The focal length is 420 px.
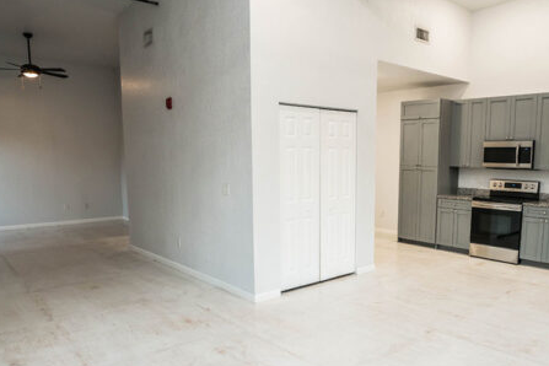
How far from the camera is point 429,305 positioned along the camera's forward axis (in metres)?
4.09

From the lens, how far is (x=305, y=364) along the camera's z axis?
3.01 m

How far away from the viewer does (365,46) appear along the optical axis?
530 centimetres

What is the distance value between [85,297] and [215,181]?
1906mm

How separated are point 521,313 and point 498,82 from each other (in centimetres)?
416

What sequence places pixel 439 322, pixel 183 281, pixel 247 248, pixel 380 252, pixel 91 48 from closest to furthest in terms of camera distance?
pixel 439 322 < pixel 247 248 < pixel 183 281 < pixel 380 252 < pixel 91 48

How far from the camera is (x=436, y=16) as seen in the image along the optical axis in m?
6.25

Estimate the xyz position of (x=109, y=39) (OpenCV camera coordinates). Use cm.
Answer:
(-301, -263, 865)

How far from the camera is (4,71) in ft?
32.3

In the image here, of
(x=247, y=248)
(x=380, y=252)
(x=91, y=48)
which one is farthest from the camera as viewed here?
(x=91, y=48)

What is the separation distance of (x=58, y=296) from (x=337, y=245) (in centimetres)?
320

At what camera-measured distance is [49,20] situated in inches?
301

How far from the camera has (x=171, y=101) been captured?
584 centimetres

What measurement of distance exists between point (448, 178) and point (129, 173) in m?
5.27

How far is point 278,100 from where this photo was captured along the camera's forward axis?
14.8 feet

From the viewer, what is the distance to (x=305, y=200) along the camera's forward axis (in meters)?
4.80

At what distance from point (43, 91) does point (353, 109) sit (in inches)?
313

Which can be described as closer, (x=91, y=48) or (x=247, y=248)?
(x=247, y=248)

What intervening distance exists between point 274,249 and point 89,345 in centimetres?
191

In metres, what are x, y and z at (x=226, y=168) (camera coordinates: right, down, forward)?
(-0.50, -0.14, 4.76)

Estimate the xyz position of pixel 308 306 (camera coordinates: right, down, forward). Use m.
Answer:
(0.37, 1.29, 4.24)

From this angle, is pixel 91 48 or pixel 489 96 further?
pixel 91 48

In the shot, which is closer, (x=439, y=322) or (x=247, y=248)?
(x=439, y=322)
